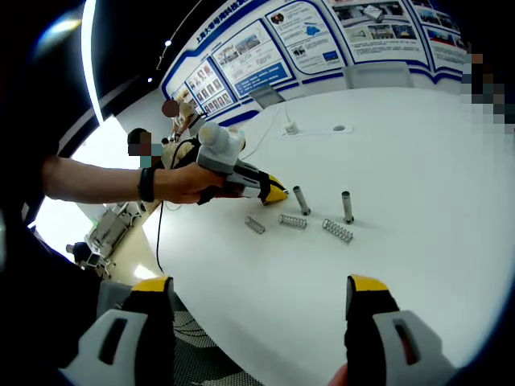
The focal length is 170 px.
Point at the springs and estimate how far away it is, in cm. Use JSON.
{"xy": [292, 220], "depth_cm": 28.0}
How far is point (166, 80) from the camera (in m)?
3.009
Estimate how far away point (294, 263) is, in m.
0.228
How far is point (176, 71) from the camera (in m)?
2.623
